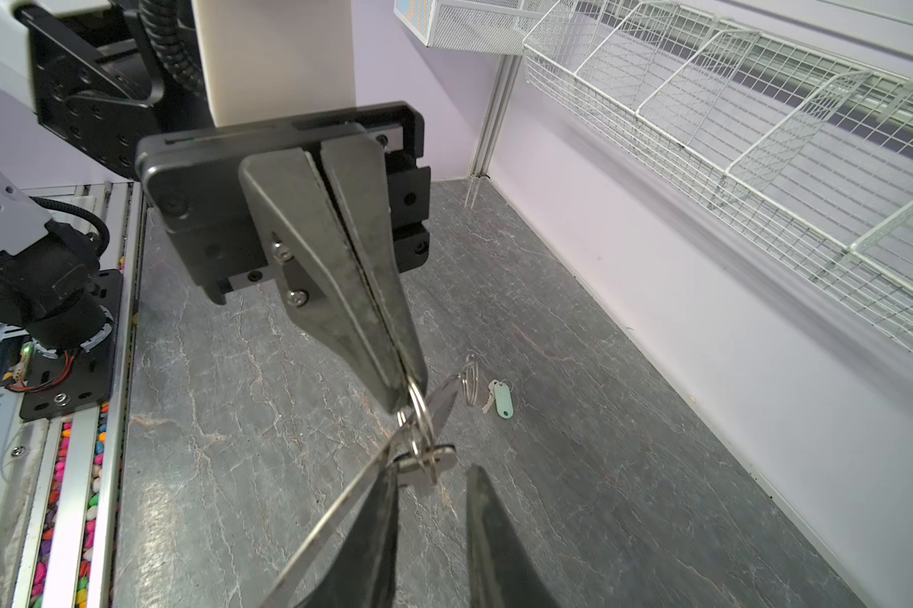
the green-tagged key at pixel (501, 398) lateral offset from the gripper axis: right: 0.097 m
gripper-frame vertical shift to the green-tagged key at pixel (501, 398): down: 0.240 m
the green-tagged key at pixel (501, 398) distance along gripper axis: 0.301 m
